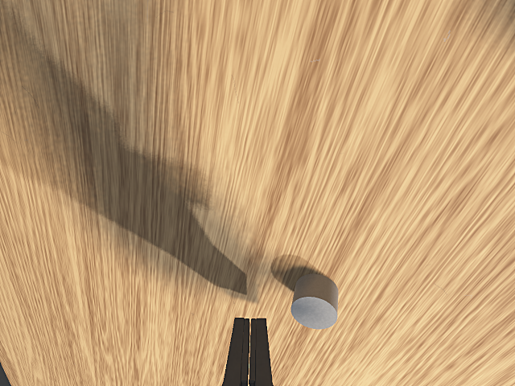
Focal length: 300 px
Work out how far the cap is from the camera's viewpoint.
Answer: Around 11.7 cm
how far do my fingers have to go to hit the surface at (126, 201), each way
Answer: Left: 5.7 cm; up: 4.5 cm; forward: 3.2 cm
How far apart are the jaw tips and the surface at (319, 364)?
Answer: Around 5.4 cm
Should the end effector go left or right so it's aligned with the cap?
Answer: Right
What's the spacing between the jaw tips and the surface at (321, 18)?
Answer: Around 12.0 cm
